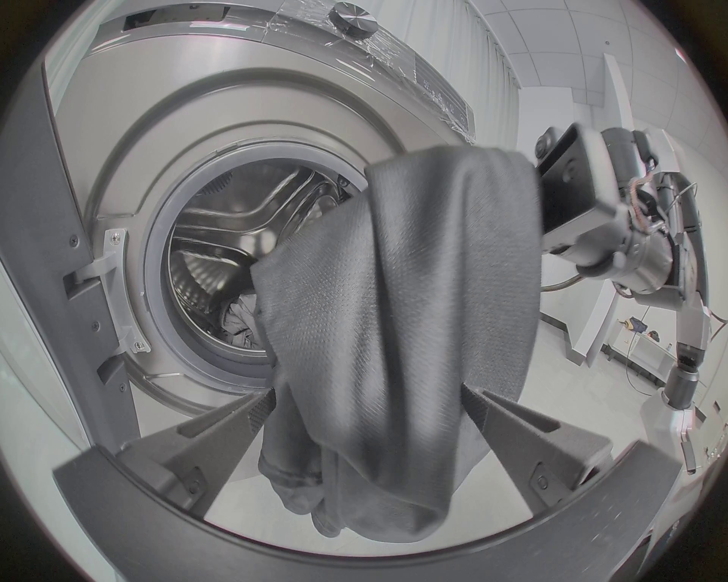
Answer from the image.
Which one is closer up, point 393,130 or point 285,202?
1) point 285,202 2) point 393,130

2) point 393,130

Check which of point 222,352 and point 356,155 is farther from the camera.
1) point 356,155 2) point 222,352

2) point 222,352

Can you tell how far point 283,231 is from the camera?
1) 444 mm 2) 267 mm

1) 444 mm

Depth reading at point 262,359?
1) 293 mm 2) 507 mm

1) 293 mm

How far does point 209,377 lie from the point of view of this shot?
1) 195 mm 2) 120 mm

1) 195 mm

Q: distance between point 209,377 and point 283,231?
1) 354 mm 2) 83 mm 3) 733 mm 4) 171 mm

1) 354 mm

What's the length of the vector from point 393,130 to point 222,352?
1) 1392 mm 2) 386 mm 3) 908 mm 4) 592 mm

2) 386 mm

